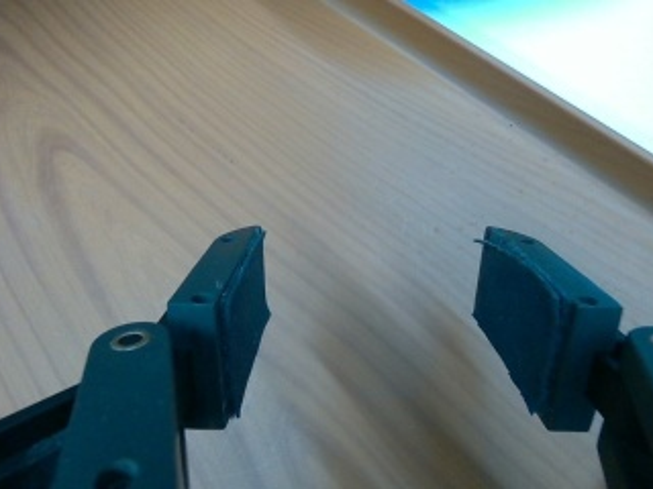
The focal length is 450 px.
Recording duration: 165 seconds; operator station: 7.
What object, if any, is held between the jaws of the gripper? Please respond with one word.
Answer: Nothing
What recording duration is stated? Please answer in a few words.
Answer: 165 seconds.
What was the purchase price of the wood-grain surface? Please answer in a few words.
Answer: The photo cannot show that.
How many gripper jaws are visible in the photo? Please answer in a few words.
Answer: Two gripper jaws.
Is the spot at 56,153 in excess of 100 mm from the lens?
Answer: Yes
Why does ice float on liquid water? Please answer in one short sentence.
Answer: Ice floats because it is less dense than liquid water.
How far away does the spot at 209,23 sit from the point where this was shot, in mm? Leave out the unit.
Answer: 181
